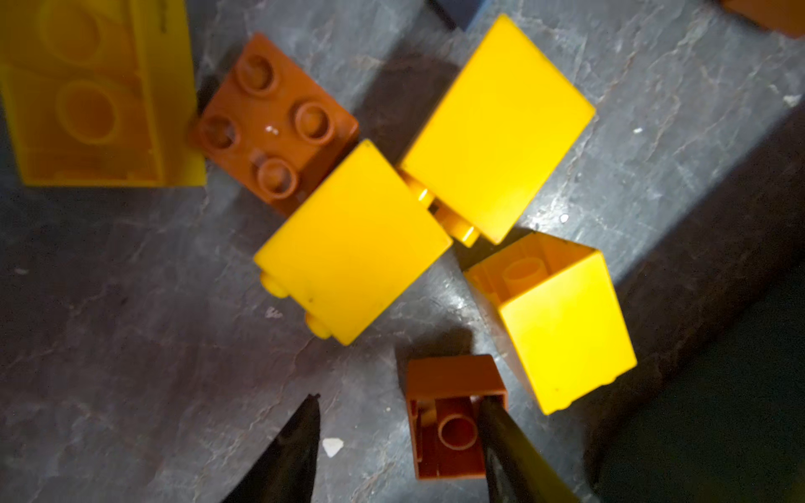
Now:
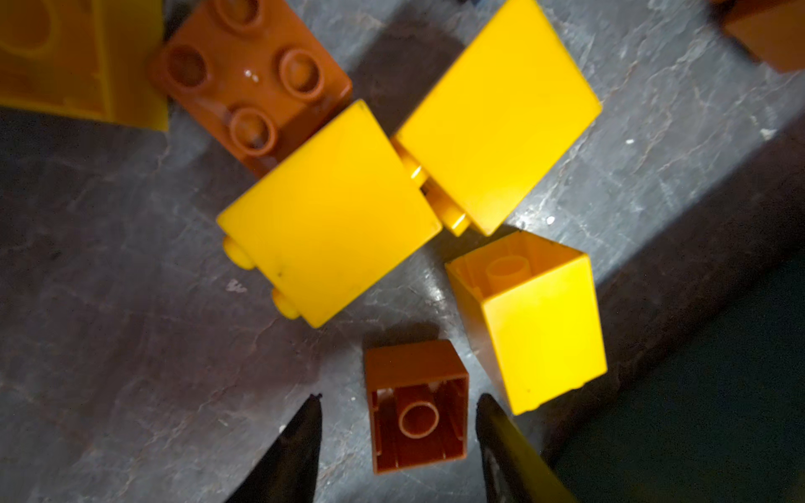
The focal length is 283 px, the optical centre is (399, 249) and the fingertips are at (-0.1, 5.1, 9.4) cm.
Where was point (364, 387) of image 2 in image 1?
[399, 398]
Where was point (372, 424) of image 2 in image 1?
[412, 433]
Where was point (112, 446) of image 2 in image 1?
[179, 465]
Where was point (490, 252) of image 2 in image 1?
[506, 256]
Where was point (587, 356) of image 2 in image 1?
[614, 351]
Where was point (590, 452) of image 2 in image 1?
[633, 447]
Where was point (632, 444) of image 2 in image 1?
[680, 439]
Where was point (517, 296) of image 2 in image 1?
[533, 299]
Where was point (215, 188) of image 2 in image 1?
[249, 227]
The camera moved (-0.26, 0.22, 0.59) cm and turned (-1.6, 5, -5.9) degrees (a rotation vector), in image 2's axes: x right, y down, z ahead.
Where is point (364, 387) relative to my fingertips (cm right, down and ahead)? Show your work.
In image 1: (399, 398)
Lens distortion: small
With the camera's turn undone = (399, 398) rotated by (1.6, -5, 5.9) degrees = (360, 387)
Disparity in x = 360 - 364 = -4 px, too small to triangulate
Estimated depth ~ 11.1 cm
Right of the camera ~ -1.4 cm
Down from the camera ~ 5.0 cm
From the fingertips = (right, down, depth) - fingertips = (-1.4, 5.0, 11.1) - (-0.1, 5.1, 9.4) = (-1.3, -0.1, 1.7) cm
Would the fingertips close on that exact spot? no
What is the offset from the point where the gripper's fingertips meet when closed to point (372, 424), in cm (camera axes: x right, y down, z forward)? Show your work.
In image 1: (412, 433)
Lens distortion: small
With the camera's turn undone = (412, 433) rotated by (1.6, -5, 5.9) degrees = (369, 422)
Disparity in x = 369 - 372 = -3 px, too small to triangulate
Estimated depth ~ 8.9 cm
Right of the camera ~ -0.9 cm
Down from the camera ~ 5.2 cm
From the fingertips = (right, down, depth) - fingertips = (-0.9, 5.2, 8.9) - (-0.1, 5.1, 9.4) = (-0.8, 0.1, -0.5) cm
Would the fingertips close on that exact spot? yes
